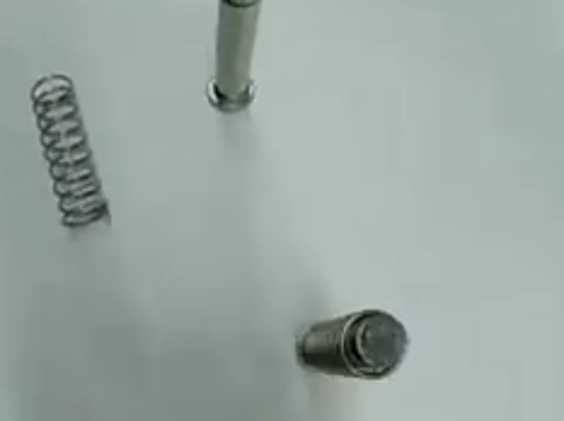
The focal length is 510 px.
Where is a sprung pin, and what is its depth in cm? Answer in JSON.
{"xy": [354, 347], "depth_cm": 11.0}
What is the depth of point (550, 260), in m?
0.17
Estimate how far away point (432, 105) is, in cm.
18.4
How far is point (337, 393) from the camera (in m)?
0.15
